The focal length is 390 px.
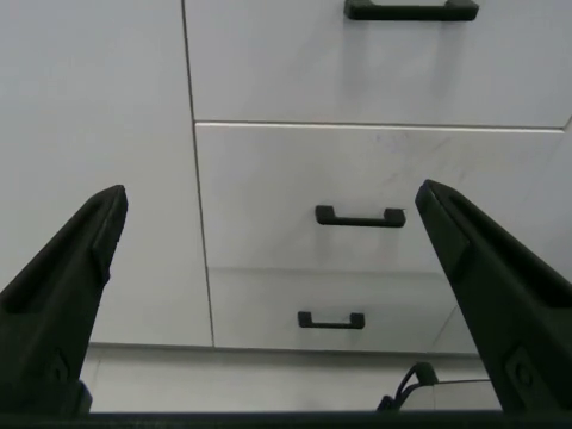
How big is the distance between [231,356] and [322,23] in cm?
61.1

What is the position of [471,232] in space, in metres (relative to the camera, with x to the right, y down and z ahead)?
(0.049, 0.005, 0.109)

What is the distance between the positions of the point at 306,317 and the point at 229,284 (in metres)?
0.135

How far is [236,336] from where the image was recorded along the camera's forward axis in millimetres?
629

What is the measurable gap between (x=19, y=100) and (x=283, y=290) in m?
0.389

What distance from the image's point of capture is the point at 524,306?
0.286 ft

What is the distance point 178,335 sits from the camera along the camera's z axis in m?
0.616

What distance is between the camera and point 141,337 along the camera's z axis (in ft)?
2.019

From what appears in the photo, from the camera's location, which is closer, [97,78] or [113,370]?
[97,78]

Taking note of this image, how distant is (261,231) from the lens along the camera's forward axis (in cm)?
48.1

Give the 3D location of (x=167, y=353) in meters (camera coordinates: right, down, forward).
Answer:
(-0.229, 0.268, 0.733)

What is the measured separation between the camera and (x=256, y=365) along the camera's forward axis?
29.03 inches

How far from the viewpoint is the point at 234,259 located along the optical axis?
0.510 metres

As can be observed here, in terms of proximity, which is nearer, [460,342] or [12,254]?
[12,254]

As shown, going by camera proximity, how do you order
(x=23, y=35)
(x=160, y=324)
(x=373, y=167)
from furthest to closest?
(x=160, y=324) → (x=373, y=167) → (x=23, y=35)

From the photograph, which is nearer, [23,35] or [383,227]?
[23,35]

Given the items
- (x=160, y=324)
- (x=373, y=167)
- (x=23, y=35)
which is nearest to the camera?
(x=23, y=35)

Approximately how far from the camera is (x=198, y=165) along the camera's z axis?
16.34 inches

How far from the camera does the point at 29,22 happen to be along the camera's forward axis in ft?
1.035

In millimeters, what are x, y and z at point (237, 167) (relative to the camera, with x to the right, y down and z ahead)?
(-53, -50, 420)

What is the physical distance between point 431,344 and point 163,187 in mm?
509

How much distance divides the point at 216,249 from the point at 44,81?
0.264 m

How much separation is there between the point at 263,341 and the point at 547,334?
59.8cm
